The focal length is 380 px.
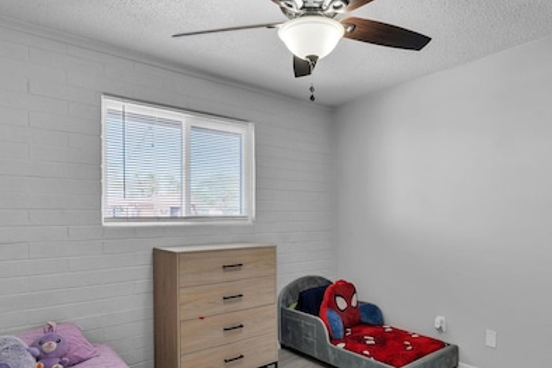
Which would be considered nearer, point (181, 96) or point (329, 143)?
point (181, 96)

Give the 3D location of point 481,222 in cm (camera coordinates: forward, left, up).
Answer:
(268, -155, -29)

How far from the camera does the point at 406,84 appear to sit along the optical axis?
3.36 m

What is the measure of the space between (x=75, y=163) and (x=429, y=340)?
9.49 feet

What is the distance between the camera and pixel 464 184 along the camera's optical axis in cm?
283

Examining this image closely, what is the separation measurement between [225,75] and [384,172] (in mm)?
1639

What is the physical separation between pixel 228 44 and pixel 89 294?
1926mm

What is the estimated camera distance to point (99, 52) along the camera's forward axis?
285 cm

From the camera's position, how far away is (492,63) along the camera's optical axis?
107 inches

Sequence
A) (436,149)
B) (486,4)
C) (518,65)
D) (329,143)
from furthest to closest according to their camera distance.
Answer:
(329,143), (436,149), (518,65), (486,4)

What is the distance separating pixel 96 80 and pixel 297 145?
1773mm

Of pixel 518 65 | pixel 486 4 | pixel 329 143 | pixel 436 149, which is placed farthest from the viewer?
pixel 329 143

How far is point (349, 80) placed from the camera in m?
3.34

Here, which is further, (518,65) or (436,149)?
(436,149)

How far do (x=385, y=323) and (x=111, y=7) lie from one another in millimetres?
3172

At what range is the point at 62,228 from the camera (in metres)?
2.60

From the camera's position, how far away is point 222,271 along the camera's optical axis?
272 cm

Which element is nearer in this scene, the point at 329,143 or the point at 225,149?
the point at 225,149

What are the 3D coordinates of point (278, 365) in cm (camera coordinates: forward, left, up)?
(305, -3, -153)

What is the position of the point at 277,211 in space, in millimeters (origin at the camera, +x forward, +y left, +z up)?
(3619, -34, -273)

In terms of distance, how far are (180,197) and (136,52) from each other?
109cm

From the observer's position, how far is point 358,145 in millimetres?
3810

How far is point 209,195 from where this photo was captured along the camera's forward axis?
3.31 metres
